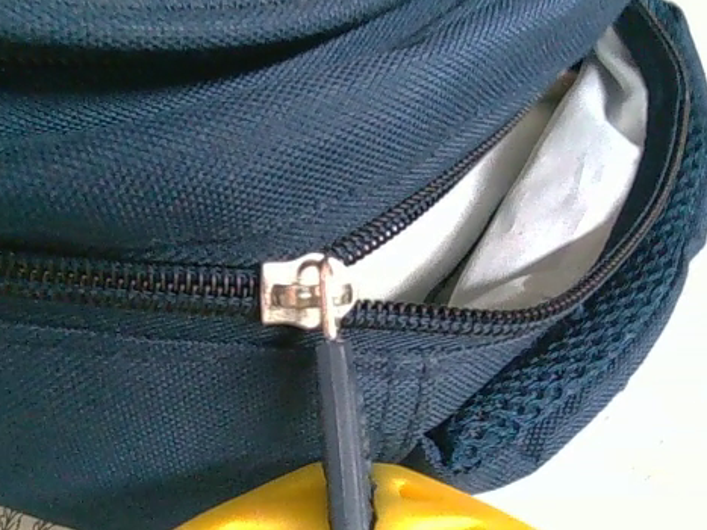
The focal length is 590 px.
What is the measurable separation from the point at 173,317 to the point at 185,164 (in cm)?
2.5

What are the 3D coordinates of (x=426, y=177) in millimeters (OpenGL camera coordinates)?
(13, 16, -108)

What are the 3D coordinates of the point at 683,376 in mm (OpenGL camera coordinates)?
(96, -33, -172)

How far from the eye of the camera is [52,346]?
94 mm

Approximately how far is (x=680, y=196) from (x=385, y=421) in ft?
0.289

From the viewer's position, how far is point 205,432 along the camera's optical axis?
103 mm

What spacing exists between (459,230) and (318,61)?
0.057m

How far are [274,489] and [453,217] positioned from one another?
76 mm

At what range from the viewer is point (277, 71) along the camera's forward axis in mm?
92

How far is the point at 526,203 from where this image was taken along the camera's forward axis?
0.136m

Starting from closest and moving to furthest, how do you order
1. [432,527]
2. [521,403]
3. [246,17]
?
[432,527] < [246,17] < [521,403]

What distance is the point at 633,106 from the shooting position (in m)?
0.150

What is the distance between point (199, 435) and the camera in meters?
0.103

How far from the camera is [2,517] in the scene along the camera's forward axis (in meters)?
0.117

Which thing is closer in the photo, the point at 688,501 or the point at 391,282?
the point at 391,282

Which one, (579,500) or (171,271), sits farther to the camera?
(579,500)

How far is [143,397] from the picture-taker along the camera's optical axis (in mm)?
100

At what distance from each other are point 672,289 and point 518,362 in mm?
41

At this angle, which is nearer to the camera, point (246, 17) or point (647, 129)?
point (246, 17)

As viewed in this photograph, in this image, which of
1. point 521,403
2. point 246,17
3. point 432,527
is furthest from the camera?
point 521,403

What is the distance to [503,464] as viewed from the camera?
0.117 m

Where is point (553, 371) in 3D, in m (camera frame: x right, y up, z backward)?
(0.040, -0.021, -0.117)
